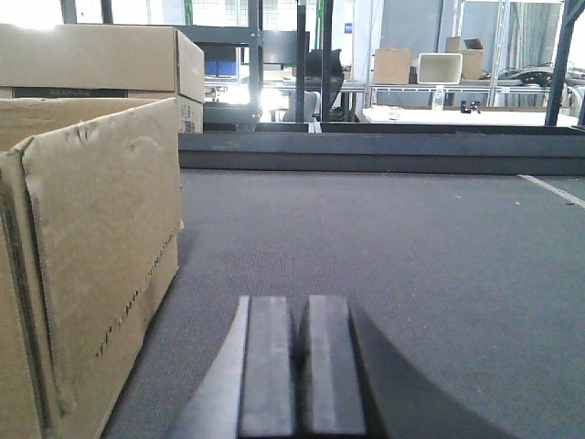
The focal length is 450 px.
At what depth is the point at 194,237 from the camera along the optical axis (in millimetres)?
613

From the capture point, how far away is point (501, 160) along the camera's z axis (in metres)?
0.95

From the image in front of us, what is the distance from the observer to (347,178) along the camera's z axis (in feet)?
3.00

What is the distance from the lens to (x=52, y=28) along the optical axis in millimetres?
897

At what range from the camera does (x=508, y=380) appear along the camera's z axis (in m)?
0.35

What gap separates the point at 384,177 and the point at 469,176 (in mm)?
184

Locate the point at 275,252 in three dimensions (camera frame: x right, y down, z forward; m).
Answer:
(-0.021, 0.061, 0.563)

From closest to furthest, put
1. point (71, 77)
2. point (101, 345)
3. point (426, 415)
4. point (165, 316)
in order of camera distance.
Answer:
point (426, 415)
point (101, 345)
point (165, 316)
point (71, 77)

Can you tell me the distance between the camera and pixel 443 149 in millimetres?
945

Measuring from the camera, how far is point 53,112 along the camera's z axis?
46.1 cm

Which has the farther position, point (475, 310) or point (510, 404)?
point (475, 310)

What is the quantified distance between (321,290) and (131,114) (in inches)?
10.28

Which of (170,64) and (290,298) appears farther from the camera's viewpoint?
(170,64)

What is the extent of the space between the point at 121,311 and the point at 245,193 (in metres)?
0.51

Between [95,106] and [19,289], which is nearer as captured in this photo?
[19,289]

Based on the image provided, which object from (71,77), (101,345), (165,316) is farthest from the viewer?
(71,77)

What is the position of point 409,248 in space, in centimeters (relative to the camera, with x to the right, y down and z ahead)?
(15.1, 5.7, 58.5)

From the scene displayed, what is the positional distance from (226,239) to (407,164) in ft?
1.63

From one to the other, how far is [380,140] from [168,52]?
46.7cm

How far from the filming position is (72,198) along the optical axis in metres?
0.23

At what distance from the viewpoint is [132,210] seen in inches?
12.86

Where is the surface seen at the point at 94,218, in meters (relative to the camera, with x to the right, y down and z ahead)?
(-0.112, 0.008, 0.258)

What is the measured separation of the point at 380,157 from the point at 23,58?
746mm
